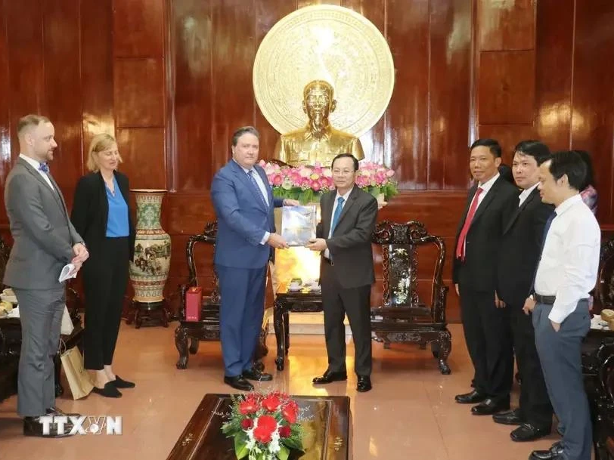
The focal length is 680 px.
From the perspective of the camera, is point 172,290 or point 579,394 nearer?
point 579,394

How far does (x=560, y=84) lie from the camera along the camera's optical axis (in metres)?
6.42

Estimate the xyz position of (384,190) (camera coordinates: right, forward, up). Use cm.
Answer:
(56, 487, 28)

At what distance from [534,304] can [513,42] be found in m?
3.61

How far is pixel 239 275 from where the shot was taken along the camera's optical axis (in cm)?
416

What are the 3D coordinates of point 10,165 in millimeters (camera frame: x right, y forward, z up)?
(-3063, 6970, 663)

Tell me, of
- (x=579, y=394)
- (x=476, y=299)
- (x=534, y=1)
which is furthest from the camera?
(x=534, y=1)

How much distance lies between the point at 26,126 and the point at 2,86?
4.10 metres

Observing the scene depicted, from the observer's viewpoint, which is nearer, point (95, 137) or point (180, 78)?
point (95, 137)

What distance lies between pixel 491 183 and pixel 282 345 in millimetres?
1855

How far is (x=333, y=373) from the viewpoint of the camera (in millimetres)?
4360

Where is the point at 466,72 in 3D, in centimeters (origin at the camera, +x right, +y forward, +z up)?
(152, 643, 150)

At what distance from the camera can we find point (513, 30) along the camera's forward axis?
6.04 metres

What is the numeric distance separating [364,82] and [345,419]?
4.34m

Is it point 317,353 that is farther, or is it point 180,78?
point 180,78

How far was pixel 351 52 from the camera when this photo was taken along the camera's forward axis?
20.9 ft

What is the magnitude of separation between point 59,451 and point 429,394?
2149 millimetres

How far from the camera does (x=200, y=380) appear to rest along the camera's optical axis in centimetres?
444

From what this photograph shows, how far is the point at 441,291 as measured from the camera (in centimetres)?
475

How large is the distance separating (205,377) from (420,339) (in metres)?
1.48

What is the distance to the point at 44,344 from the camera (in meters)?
3.36

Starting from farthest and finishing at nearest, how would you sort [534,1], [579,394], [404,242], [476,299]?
1. [534,1]
2. [404,242]
3. [476,299]
4. [579,394]

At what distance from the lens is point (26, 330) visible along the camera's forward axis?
3.32 meters
